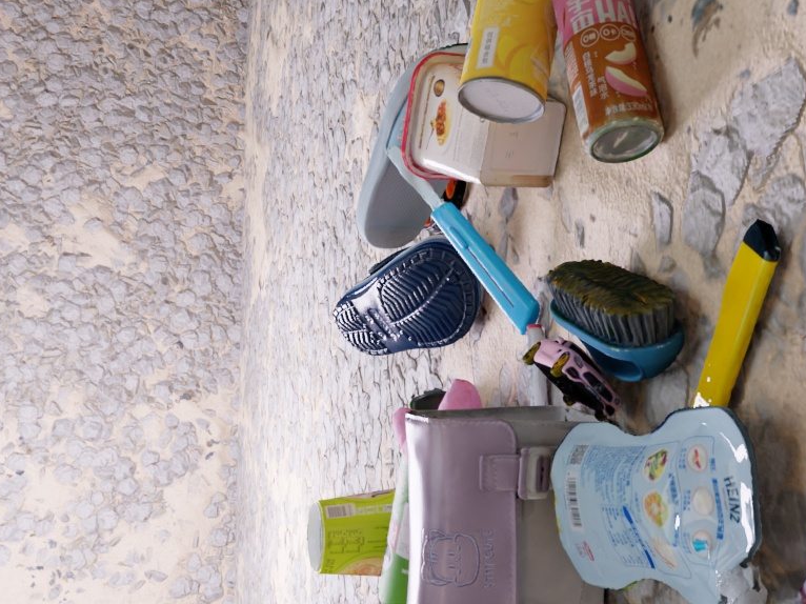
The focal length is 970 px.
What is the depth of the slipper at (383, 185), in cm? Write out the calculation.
Edge pixels: (395, 83), (408, 242)
True span parallel to the image plane ≈ 15.9 cm
Span in pixels = √((408 - 395)² + (242 - 83)²) = 160 px
Depth = focal length × true span / span in pixels = 970 × 15.9 / 160 = 96.4 cm
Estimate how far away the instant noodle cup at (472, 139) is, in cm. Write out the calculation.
Edge pixels: (404, 115), (565, 114)
True span parallel to the image plane ≈ 14.2 cm
Span in pixels = √((565 - 404)² + (115 - 114)²) = 161 px
Depth = focal length × true span / span in pixels = 970 × 14.2 / 161 = 85.6 cm
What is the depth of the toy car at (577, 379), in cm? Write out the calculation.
Edge pixels: (533, 344), (613, 421)
True span parallel to the image plane ≈ 8.2 cm
Span in pixels = √((613 - 533)² + (421 - 344)²) = 111 px
Depth = focal length × true span / span in pixels = 970 × 8.2 / 111 = 71.7 cm
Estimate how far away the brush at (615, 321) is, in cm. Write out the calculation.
Edge pixels: (554, 320), (679, 321)
True span parallel to the image plane ≈ 8.7 cm
Span in pixels = √((679 - 554)² + (321 - 320)²) = 125 px
Depth = focal length × true span / span in pixels = 970 × 8.7 / 125 = 67.5 cm
